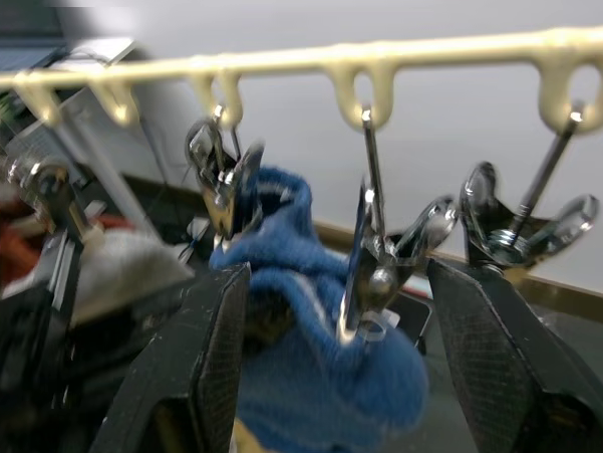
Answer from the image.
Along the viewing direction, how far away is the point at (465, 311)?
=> Its depth is about 3.3 in.
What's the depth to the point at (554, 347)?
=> Estimated at 2.5 in.
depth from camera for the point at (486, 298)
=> 3.0 in, roughly.
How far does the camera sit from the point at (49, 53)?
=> It's roughly 35.5 in from the lens.
